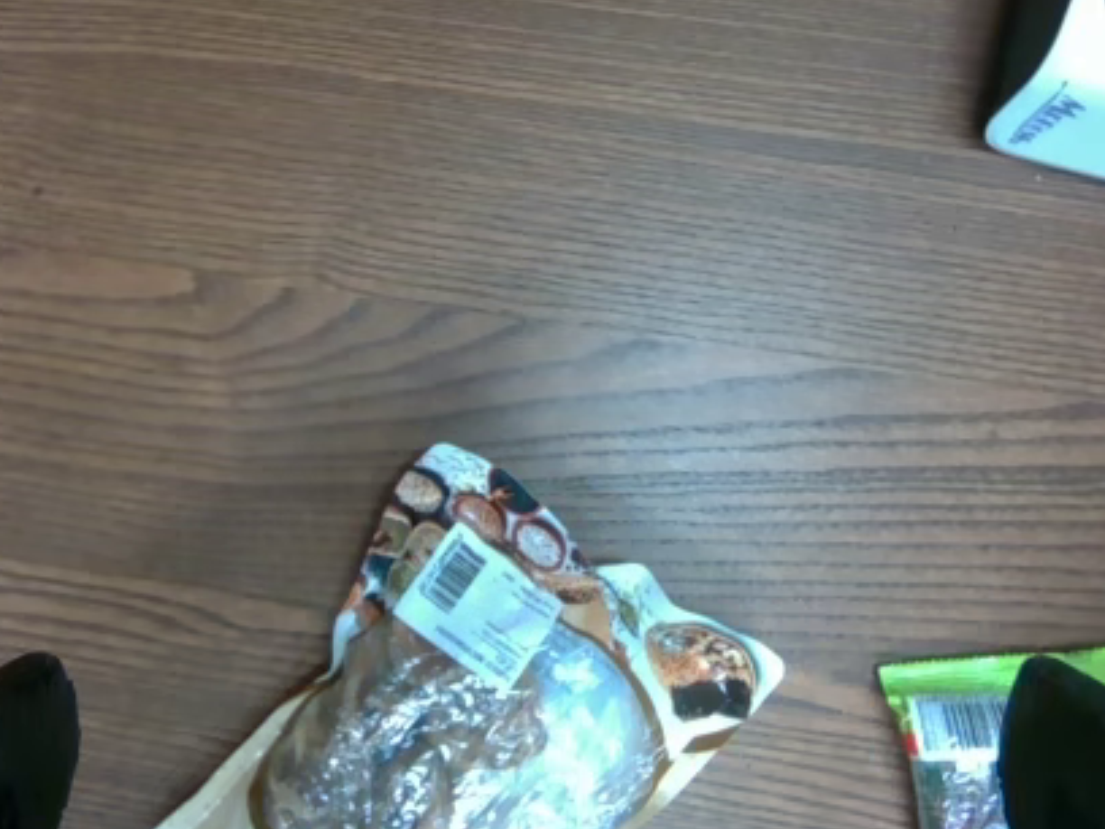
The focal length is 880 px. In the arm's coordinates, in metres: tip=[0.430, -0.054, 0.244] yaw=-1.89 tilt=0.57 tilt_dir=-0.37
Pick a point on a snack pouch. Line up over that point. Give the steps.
Snack pouch: at (526, 703)
Spot straight below the gripper: (505, 558)
Offset right in the picture ≈ 0.008 m
Offset up in the picture ≈ -0.049 m
Picture right, in the arm's axes = (cos(yaw), sin(yaw)) = (cos(-1.89), sin(-1.89)) = (-0.314, -0.949)
Picture up, in the arm's axes = (-sin(yaw), cos(yaw)) = (0.949, -0.314)
Move = offset right * picture right + offset up * picture up = 0.008 * (-0.314, -0.949) + (-0.049) * (0.949, -0.314) = (-0.049, 0.008) m
Goal = tip + move = (0.430, -0.054) + (-0.049, 0.008) = (0.381, -0.046) m
Length of the move = sqrt((-0.049)^2 + 0.008^2) = 0.050 m
Lined up already (within 0.02 m)? 0.050 >= 0.02, so no
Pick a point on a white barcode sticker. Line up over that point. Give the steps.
White barcode sticker: at (472, 605)
Spot straight below the gripper: (505, 558)
Offset right in the picture ≈ -0.011 m
Offset up in the picture ≈ -0.016 m
Picture right, in the arm's axes = (cos(yaw), sin(yaw)) = (cos(-1.89), sin(-1.89)) = (-0.314, -0.949)
Picture up, in the arm's axes = (-sin(yaw), cos(yaw)) = (0.949, -0.314)
Move = offset right * picture right + offset up * picture up = -0.011 * (-0.314, -0.949) + (-0.016) * (0.949, -0.314) = (-0.012, 0.015) m
Goal = tip + move = (0.430, -0.054) + (-0.012, 0.015) = (0.418, -0.039) m
Length of the move = sqrt((-0.012)^2 + 0.015^2) = 0.019 m
Lined up already (within 0.02 m)? 0.019 < 0.02, so yes
